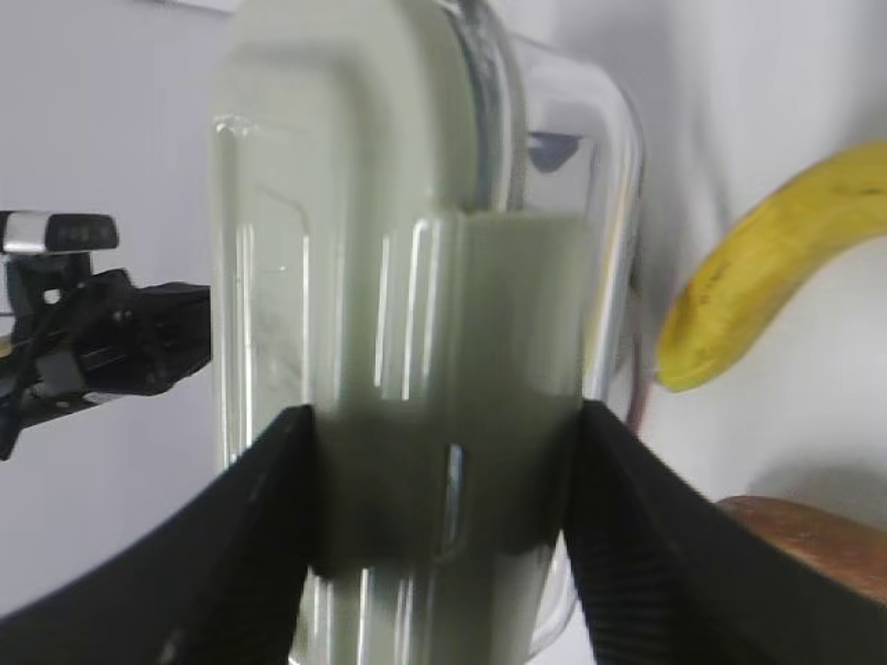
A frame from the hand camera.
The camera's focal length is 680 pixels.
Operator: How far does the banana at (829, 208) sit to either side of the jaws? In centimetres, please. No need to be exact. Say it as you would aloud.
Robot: right by fifteen centimetres
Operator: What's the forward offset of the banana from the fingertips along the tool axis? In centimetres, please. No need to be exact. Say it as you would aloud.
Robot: fifteen centimetres
